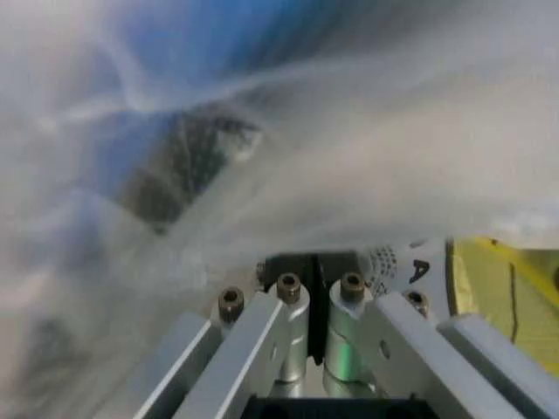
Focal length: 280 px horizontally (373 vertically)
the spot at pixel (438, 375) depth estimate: 6 cm
